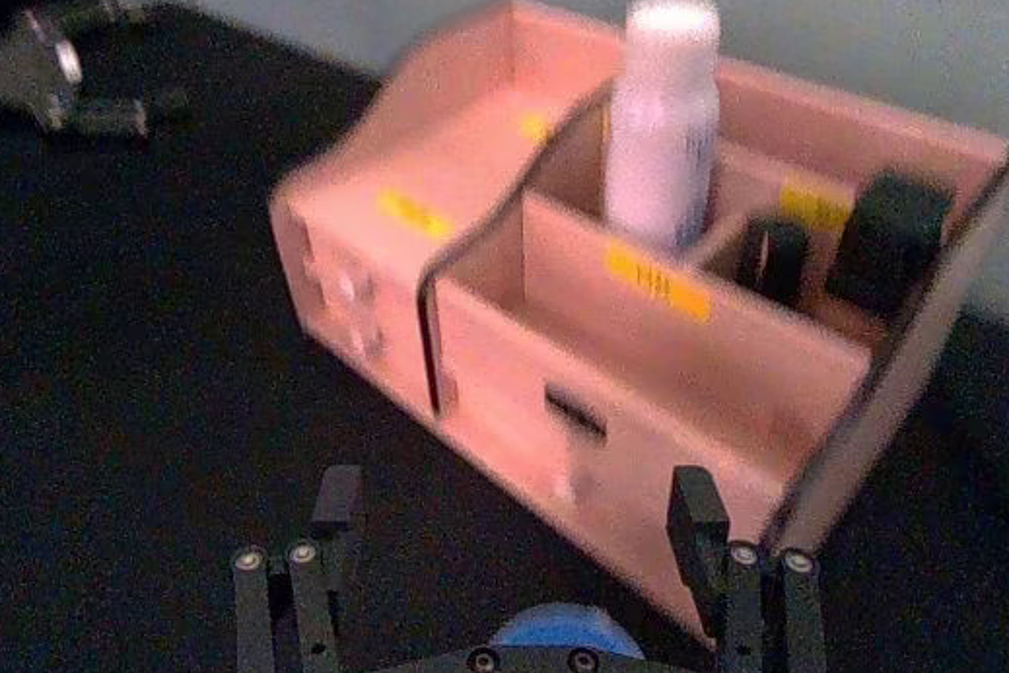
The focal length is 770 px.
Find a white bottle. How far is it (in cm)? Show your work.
Position in the image: (665, 100)
Opposite edges: (612, 115), (716, 125)
Span in the image = √((716 − 612)² + (125 − 115)²) = 104 px
True span ≈ 4.1 cm
Depth = focal length × true span ÷ span in the image = 770 × 4.1 ÷ 104 = 30.4 cm
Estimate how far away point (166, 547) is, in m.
0.333
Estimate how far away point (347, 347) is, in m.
0.418
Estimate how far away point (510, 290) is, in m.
0.372
